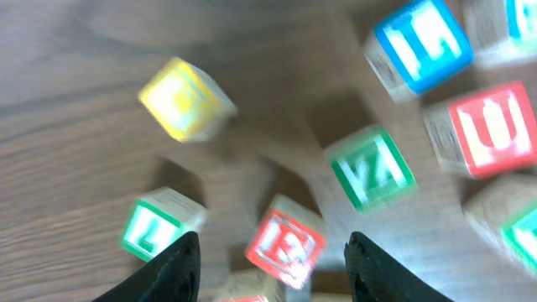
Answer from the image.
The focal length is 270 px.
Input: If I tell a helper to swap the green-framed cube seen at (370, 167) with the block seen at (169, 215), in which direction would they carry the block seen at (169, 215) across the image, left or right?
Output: right
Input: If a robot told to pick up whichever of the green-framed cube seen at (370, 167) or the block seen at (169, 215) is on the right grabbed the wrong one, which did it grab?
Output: the block
